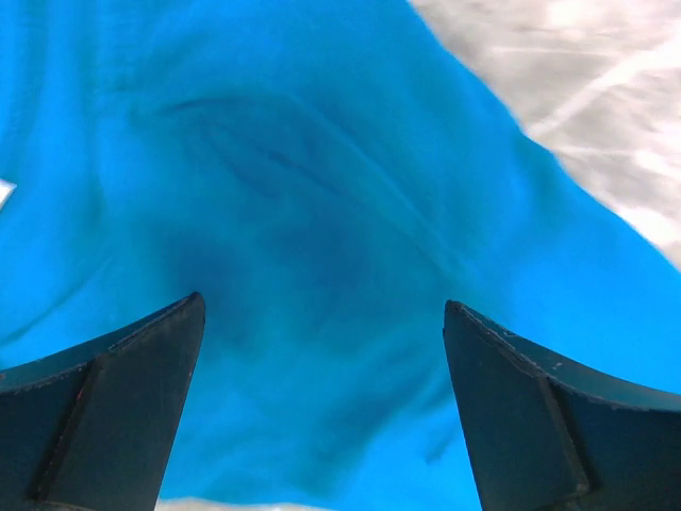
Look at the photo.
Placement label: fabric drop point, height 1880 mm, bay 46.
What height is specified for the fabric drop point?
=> 1880 mm.
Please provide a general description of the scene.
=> A piece of bright blue fabric with soft folds lies over a pale, marbled surface and fills most of the view. Two dark gripper fingers extend into the frame from the lower left and lower right.
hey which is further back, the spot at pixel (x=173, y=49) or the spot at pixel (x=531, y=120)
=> the spot at pixel (x=531, y=120)
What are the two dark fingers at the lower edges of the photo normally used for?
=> Grasping and holding objects.
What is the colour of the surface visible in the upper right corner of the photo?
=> The surface in the upper right corner is a mottled light grey with whitish streaks.
